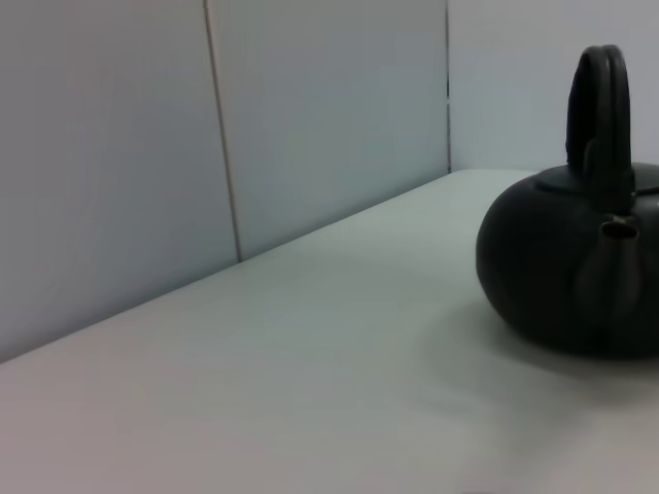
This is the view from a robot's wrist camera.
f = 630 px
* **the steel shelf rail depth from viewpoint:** not in the image
* **the spot at pixel (61,373) distance from viewpoint:** 37 centimetres
* **Euclidean distance the spot at pixel (399,157) to the spot at pixel (78,377):** 47 centimetres
* **the teapot camera distance:** 30 centimetres
